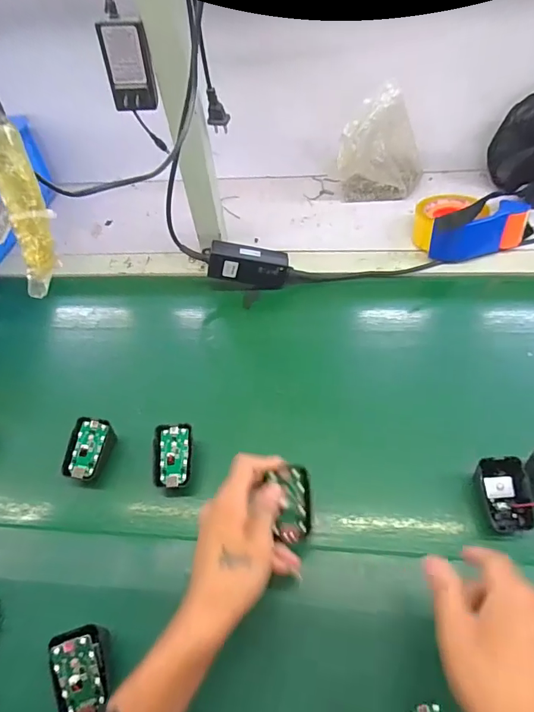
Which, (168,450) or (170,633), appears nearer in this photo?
(170,633)

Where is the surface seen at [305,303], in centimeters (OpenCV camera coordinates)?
(6.3, -8.6, 70.8)

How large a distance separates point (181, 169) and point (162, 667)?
0.53 m

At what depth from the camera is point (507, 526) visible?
42.1cm

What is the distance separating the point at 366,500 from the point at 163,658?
453 millimetres

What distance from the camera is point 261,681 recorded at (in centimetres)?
39.5

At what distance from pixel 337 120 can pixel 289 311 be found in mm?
547

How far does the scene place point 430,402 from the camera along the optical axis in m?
0.69

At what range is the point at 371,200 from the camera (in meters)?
0.78

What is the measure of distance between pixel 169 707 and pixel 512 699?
0.22m

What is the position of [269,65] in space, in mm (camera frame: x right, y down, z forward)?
(6, -598, 884)

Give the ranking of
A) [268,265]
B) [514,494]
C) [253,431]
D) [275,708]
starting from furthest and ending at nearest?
[253,431] > [268,265] > [514,494] > [275,708]

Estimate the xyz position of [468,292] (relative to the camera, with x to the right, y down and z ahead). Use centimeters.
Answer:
(31.9, -10.0, 67.9)

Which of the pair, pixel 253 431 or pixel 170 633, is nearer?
pixel 170 633

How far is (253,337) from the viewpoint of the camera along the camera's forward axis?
71.2 cm

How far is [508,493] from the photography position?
0.43 metres

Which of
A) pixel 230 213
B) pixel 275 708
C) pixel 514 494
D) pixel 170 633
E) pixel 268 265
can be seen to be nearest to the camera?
pixel 170 633

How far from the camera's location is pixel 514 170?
74.0 centimetres

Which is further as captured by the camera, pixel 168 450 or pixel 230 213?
pixel 230 213

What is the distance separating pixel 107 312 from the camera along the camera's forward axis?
665mm

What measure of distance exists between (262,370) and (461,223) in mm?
373

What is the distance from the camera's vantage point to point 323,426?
0.71 m

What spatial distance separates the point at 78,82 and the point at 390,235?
0.71m
